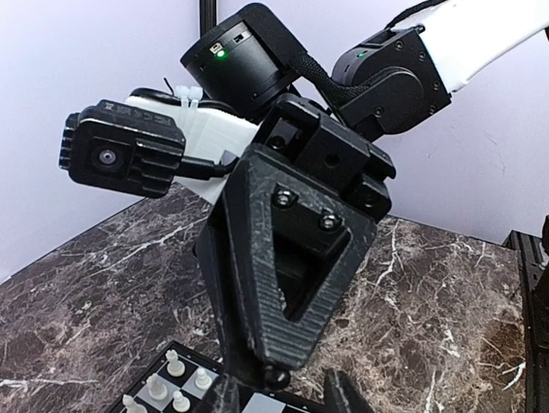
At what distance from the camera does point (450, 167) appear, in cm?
Point (450, 167) sits about 57.5 centimeters away.

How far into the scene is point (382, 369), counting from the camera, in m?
I'd say 0.313 meters.

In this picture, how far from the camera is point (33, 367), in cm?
I'd say 28.4 centimeters.

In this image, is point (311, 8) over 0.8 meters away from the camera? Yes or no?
no

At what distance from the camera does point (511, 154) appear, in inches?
Depth: 19.9 inches.

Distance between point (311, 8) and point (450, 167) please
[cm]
41.6 centimeters or so.

